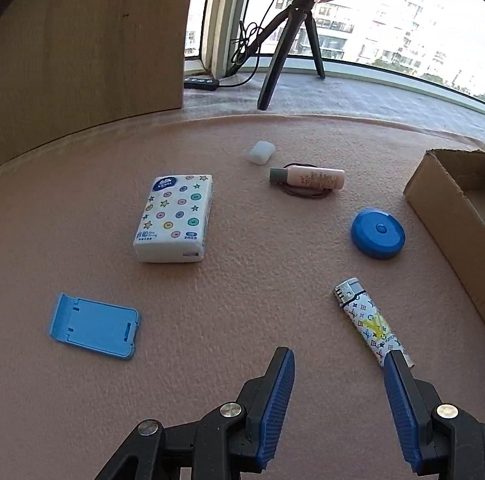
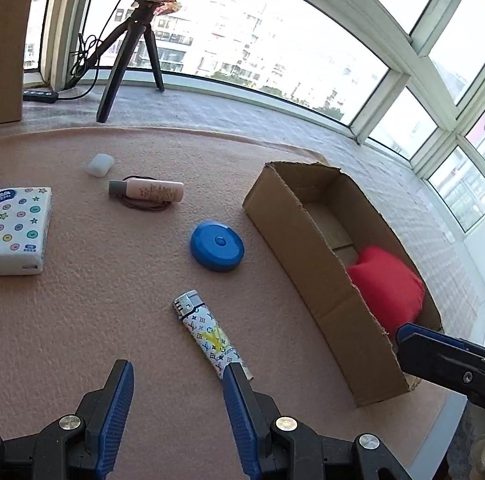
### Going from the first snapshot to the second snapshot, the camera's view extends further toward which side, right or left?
right

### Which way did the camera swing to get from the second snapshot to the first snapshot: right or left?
left

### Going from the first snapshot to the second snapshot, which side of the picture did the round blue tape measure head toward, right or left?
left

